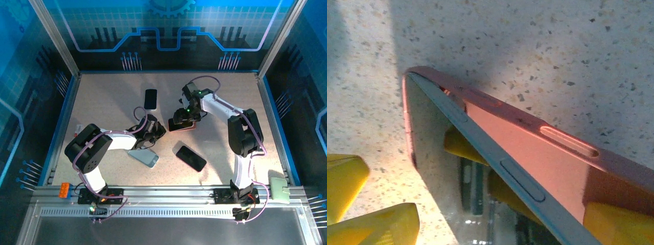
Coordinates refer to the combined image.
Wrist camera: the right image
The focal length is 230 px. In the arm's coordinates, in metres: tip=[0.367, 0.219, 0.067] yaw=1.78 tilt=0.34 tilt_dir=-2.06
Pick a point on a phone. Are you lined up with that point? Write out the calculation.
Phone: at (508, 174)
Going straight down, the gripper lands at: (523, 163)
Gap right in the image ~ 0.006 m, ignoring height (the point only appears left of the landing spot because of the viewpoint)
Gap up in the image ~ 0.025 m, ignoring height (the point only appears below the landing spot because of the viewpoint)
Image right, in the arm's axes = (cos(yaw), sin(yaw)) = (cos(1.78), sin(1.78)) = (-0.208, 0.978)
Image up, in the arm's axes = (-sin(yaw), cos(yaw)) = (-0.978, -0.208)
Move = gap right * image right + gap up * image up = 0.006 * (-0.208, 0.978) + 0.025 * (-0.978, -0.208) = (-0.026, 0.001) m
Target = tip + move = (0.367, 0.219) + (-0.026, 0.001) = (0.341, 0.220) m
Distance to move = sqrt((-0.026)**2 + 0.001**2) = 0.026 m
Lined up (within 0.02 m)? 0.026 >= 0.02, so no
